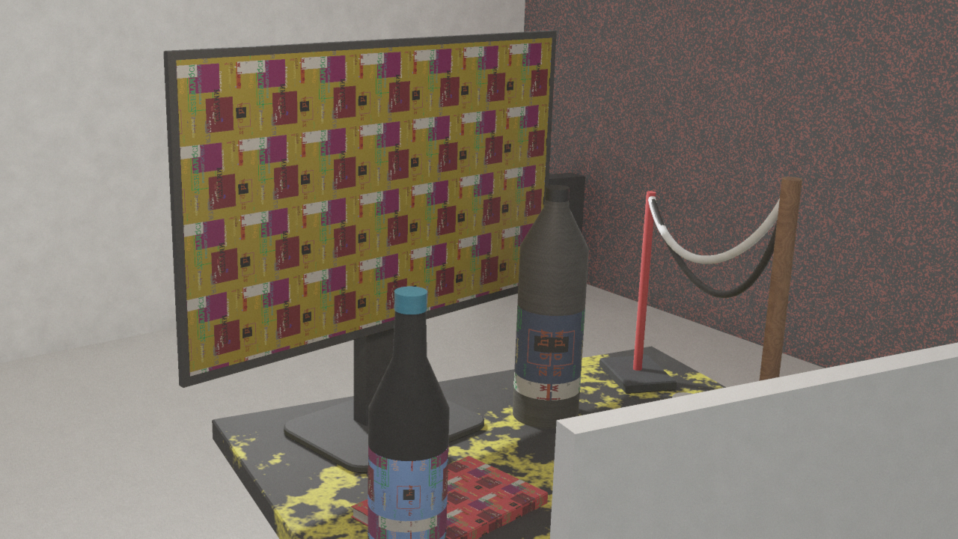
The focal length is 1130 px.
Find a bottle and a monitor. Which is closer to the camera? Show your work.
Bottle: pixel (408, 434), depth ≈ 102.3 cm
Monitor: pixel (349, 200), depth ≈ 131.5 cm
Comparison: 102.3 < 131.5
Closer to the camera: bottle
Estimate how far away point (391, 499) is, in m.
1.04
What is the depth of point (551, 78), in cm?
151.7
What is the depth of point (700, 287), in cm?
141.6
